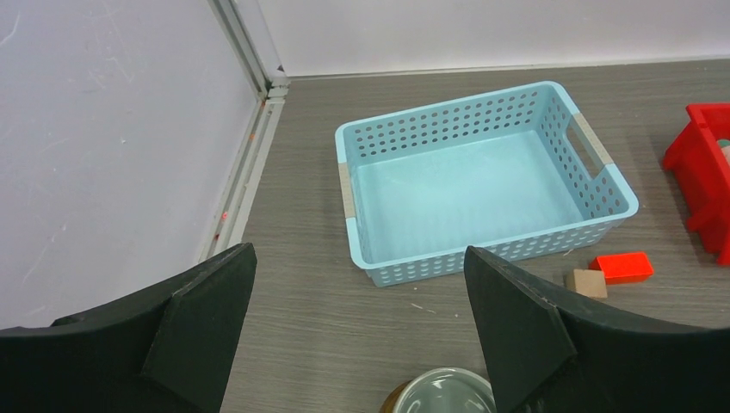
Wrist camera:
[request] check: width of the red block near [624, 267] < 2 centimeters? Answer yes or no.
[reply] No.
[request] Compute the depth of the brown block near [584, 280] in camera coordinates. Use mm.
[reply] 391 millimeters.
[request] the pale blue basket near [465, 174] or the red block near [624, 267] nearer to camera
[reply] The red block.
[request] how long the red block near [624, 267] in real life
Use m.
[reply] 0.05 meters.
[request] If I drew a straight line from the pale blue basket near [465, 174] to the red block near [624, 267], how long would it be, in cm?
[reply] 21 centimeters.
